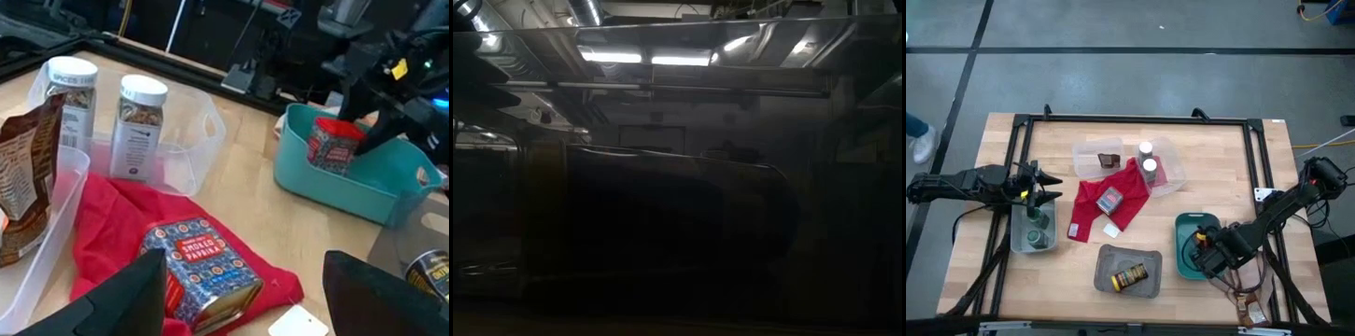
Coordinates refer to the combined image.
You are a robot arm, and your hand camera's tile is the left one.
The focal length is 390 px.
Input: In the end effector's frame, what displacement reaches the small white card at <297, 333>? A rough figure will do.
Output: 7 centimeters right, 16 centimeters down and 17 centimeters forward from the fingertips.
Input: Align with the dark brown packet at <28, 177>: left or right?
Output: My answer: left.
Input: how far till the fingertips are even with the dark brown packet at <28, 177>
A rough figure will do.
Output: 17 centimeters more.
